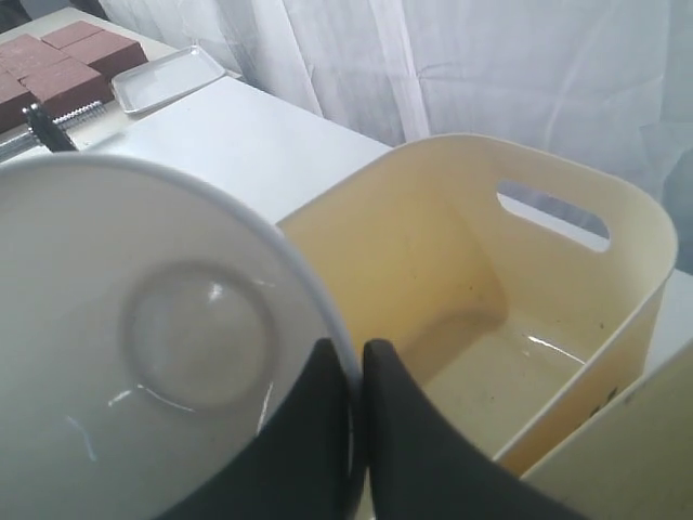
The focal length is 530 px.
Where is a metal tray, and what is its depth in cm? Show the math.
Location: (168, 79)
Edges: (116, 101), (212, 59)
Apparent size = √((212 − 116)² + (101 − 59)²) = 105 px
True size ≈ 18.4 cm
Depth = focal length × true size ÷ apparent size = 530 × 18.4 ÷ 105 = 92.9 cm
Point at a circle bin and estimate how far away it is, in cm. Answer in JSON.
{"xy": [487, 282], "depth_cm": 37.4}
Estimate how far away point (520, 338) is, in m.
0.358
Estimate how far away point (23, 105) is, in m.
1.041
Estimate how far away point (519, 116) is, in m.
0.503
